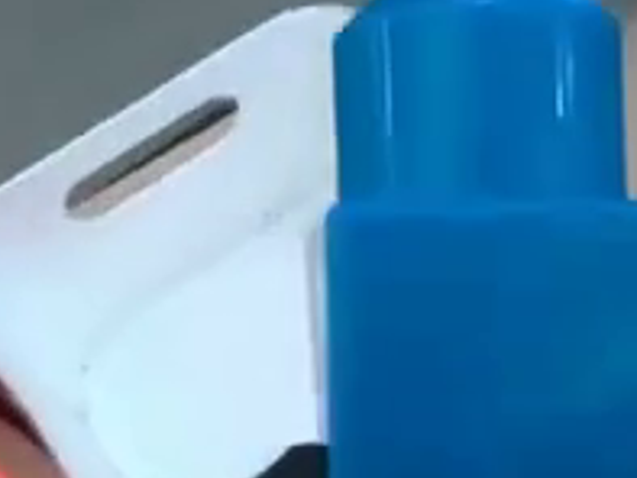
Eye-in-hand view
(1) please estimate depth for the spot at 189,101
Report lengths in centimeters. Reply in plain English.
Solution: From the lens, the spot at 189,101 is about 29.8 cm away.
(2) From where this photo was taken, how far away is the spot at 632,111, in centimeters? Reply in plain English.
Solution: In camera coordinates, the spot at 632,111 has a depth of 35.8 cm.
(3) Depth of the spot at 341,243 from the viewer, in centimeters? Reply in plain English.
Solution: In this image, the depth of the spot at 341,243 is roughly 8.6 cm.
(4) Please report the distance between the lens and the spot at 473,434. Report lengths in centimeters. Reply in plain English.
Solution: The spot at 473,434 appears at a camera distance of 8.5 cm.
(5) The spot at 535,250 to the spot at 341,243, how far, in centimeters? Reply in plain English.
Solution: The segment joining the spot at 535,250 and the spot at 341,243 has a length of 1.6 cm.
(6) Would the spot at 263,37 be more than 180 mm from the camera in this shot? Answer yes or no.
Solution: yes
